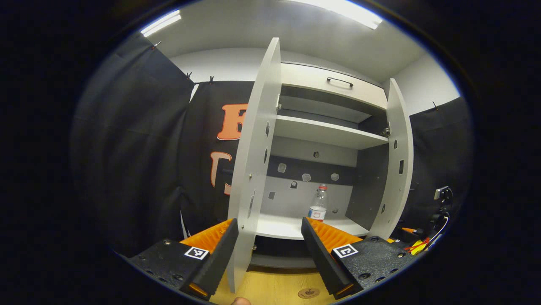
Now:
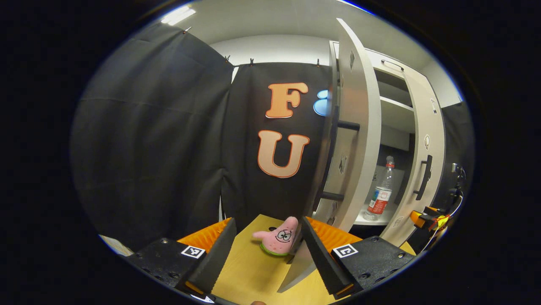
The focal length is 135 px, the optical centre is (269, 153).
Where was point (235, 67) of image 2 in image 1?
[195, 84]
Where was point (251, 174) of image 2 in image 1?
[206, 192]
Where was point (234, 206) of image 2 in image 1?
[195, 221]
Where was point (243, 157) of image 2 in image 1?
[197, 175]
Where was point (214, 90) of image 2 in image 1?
[171, 111]
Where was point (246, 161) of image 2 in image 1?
[201, 180]
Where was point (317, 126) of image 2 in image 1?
hidden
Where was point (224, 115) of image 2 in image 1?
[180, 135]
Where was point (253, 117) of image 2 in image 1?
[207, 137]
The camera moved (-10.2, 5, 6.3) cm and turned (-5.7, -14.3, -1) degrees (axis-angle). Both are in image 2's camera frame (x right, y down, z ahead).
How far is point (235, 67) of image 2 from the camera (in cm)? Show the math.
In image 1: (195, 84)
Lens distortion: too large to triangulate
Estimated depth ~ 92.4 cm
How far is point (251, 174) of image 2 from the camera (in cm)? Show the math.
In image 1: (206, 192)
Lens distortion: too large to triangulate
Estimated depth ~ 84.6 cm
